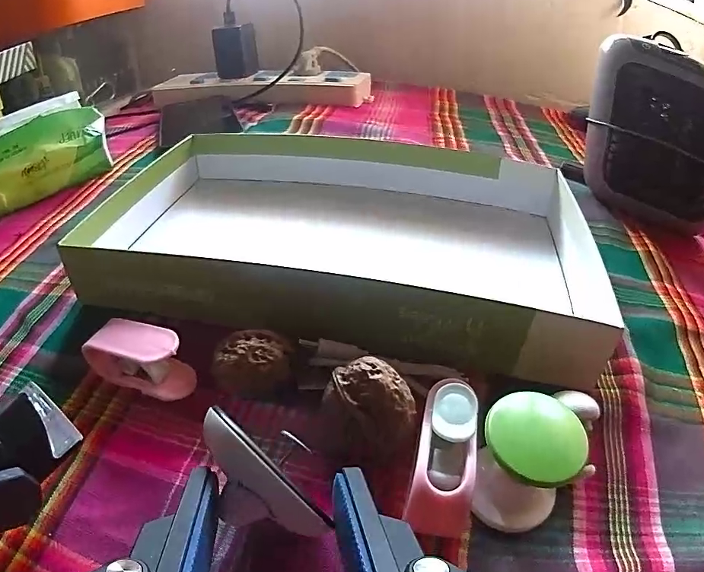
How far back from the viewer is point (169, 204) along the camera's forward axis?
281 millimetres

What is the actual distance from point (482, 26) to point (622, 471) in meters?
0.57

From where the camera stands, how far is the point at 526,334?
163 mm

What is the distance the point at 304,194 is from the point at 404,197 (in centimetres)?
6.3

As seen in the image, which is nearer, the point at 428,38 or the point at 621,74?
the point at 621,74

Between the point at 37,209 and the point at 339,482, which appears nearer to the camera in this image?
the point at 339,482

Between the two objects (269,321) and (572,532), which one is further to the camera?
(269,321)

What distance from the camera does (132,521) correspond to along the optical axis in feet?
0.40

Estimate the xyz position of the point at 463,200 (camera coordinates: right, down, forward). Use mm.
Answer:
(72, -55, 289)

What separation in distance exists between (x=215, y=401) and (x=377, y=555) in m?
0.10

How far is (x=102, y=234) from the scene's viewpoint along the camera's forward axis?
0.22m

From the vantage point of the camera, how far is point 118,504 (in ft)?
0.41

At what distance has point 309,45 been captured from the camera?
1.969 feet

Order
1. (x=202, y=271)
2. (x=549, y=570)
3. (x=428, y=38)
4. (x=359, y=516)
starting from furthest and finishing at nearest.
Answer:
1. (x=428, y=38)
2. (x=202, y=271)
3. (x=549, y=570)
4. (x=359, y=516)

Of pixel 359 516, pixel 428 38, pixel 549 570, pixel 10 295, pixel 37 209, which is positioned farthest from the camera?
pixel 428 38

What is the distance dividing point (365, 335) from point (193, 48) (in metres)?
0.63

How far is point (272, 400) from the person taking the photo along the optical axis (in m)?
0.17

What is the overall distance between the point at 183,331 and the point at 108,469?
0.235 ft

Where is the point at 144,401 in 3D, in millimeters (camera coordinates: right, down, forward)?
(-78, 43, 161)

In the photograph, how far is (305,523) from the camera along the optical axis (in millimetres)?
101

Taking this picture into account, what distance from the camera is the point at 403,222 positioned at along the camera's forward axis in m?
0.27

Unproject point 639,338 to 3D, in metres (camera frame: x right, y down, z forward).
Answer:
(0.144, 0.019, 0.201)

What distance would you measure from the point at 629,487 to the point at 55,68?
692mm
